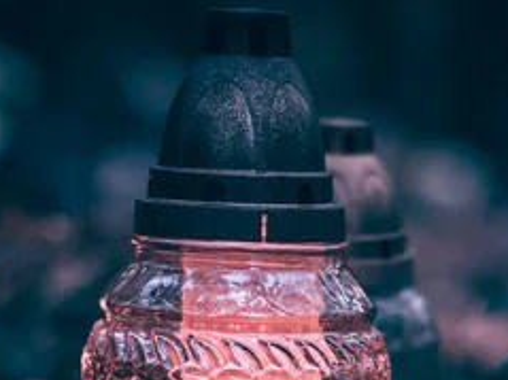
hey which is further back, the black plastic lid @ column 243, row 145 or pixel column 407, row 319 Pixel column 407, row 319
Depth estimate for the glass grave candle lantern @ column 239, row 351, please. 77.2 centimetres
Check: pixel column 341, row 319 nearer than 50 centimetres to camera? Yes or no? No
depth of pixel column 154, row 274 79.0 centimetres
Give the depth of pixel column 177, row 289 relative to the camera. 78.3 centimetres
